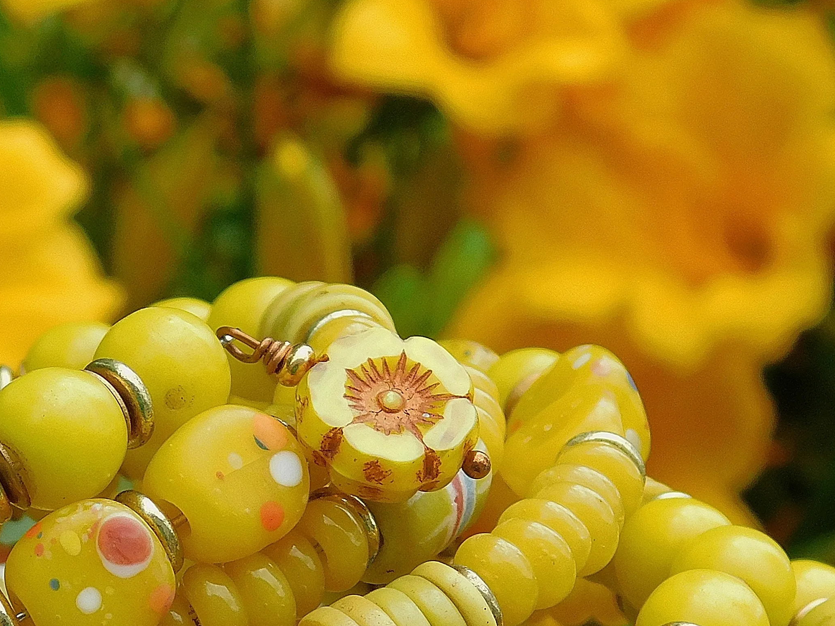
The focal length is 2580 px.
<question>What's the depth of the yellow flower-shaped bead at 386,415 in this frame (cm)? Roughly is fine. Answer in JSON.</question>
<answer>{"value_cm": 18}</answer>
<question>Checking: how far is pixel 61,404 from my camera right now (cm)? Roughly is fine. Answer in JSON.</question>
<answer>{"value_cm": 18}</answer>
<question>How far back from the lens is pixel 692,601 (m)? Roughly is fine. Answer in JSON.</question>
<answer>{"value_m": 0.20}</answer>
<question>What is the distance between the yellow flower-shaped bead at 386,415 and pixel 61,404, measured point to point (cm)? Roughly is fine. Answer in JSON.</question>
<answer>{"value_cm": 2}</answer>
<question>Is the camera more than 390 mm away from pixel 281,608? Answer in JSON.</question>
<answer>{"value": false}</answer>
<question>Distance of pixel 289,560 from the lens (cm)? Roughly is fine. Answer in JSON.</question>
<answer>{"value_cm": 19}</answer>
